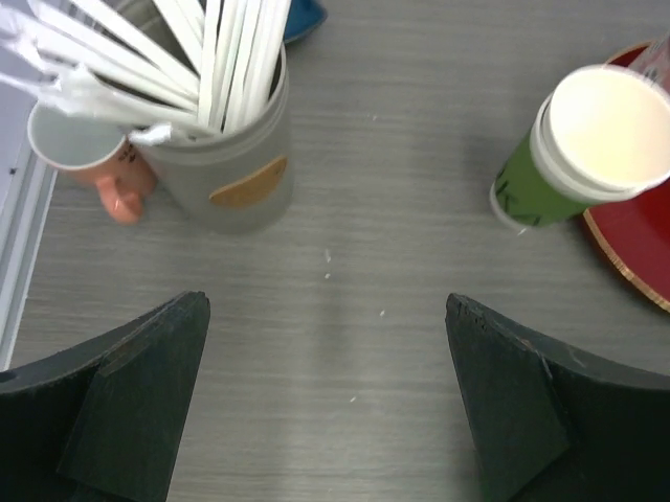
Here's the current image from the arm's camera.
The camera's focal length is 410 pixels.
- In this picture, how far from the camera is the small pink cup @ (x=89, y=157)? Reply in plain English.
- Its depth is about 11.5 inches.
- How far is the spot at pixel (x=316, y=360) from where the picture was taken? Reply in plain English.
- Approximately 13.0 inches.
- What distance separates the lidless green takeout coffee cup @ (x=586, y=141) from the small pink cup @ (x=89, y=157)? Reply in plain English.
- They're about 13.2 inches apart.
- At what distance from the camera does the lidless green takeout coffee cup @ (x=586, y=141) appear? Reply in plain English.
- I'd say 10.0 inches.
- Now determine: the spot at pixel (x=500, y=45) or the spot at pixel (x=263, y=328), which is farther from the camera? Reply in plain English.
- The spot at pixel (x=500, y=45) is deeper.
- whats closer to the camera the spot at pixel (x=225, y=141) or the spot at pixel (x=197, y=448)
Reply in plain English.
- The spot at pixel (x=225, y=141) is closest.
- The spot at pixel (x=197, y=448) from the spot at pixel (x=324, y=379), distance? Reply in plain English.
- Close to 4.2 inches.
